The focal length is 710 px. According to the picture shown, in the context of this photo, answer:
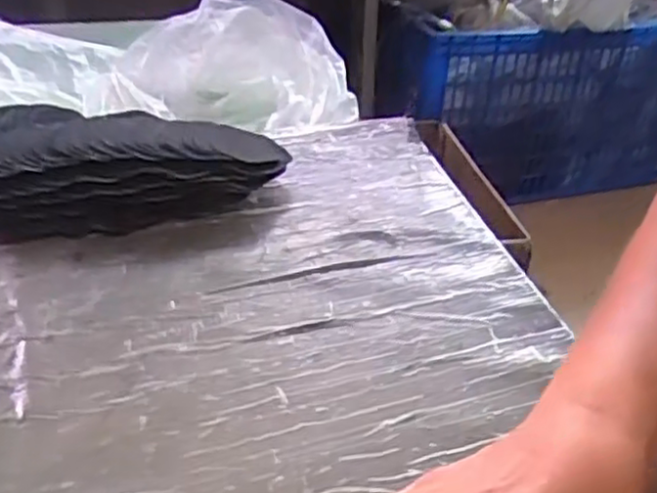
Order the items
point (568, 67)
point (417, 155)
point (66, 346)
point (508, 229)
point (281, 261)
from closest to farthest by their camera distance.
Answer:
point (66, 346)
point (281, 261)
point (417, 155)
point (508, 229)
point (568, 67)

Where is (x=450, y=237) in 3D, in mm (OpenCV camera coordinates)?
(90, -7, 522)

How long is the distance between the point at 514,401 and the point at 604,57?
6.064ft

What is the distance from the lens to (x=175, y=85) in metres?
0.725

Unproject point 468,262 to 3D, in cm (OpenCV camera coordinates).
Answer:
(9.9, 1.2, 49.7)

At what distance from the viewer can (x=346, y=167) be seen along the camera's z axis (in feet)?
1.962

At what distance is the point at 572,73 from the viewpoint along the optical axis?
2000 millimetres

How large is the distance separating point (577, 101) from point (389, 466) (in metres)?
1.911

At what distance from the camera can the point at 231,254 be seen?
0.499 metres

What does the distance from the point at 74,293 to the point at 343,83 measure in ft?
1.353

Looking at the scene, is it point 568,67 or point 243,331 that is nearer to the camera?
point 243,331

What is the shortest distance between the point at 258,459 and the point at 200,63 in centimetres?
50.5

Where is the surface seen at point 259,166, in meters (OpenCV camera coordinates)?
(-0.050, -0.058, 0.534)

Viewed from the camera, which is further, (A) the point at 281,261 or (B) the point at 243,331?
(A) the point at 281,261

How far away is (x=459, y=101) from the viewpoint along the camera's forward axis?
197.2 cm

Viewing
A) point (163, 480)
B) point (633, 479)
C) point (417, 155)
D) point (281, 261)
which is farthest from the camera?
point (417, 155)

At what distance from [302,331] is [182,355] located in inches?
2.84

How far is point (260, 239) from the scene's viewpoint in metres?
0.512

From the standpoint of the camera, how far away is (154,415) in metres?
0.381

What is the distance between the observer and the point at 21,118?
0.560m

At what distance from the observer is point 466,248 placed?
0.509 m

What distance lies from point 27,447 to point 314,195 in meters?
0.281
